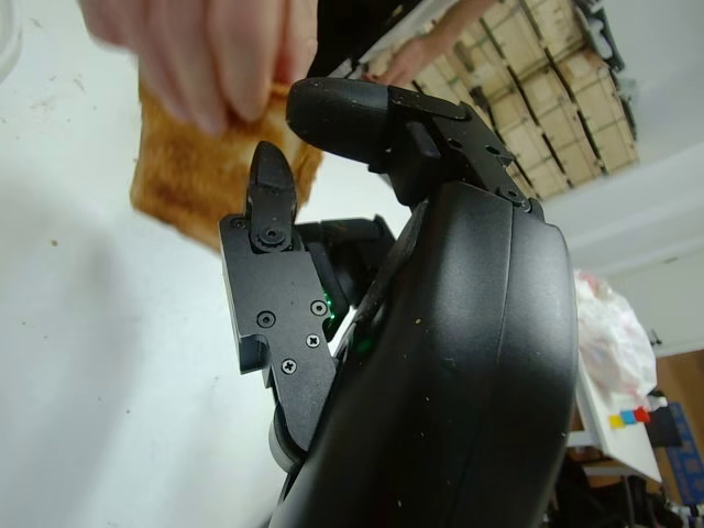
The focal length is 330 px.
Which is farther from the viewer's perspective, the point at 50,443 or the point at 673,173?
the point at 673,173

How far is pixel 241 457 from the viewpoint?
21.6cm

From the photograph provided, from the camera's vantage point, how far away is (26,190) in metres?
0.186

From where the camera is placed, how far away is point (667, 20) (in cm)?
222.8

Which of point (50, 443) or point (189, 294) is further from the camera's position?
point (189, 294)

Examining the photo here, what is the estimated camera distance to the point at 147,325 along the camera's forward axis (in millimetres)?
207

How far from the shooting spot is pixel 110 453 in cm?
16.8

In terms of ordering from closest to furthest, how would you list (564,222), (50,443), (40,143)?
(50,443) → (40,143) → (564,222)

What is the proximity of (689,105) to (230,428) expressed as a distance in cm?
372.0

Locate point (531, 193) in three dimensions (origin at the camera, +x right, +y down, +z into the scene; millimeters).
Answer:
(1831, -620, 3151)

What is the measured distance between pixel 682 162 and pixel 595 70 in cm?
102.0

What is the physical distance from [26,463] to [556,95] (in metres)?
3.420

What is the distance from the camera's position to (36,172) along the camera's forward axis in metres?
0.193

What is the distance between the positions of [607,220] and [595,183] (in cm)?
36.4

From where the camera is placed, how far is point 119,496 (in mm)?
163

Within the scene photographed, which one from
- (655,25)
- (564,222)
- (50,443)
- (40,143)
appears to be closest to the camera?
(50,443)

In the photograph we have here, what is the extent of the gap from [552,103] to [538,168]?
0.552 m

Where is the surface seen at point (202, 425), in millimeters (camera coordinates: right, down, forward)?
(-86, 105, 206)

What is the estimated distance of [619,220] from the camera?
2953 millimetres

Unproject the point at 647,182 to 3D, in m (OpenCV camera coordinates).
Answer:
(2.603, -0.643, 2.750)

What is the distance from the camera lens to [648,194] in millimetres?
2766

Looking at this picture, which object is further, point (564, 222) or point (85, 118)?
point (564, 222)

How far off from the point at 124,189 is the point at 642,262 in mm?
3946
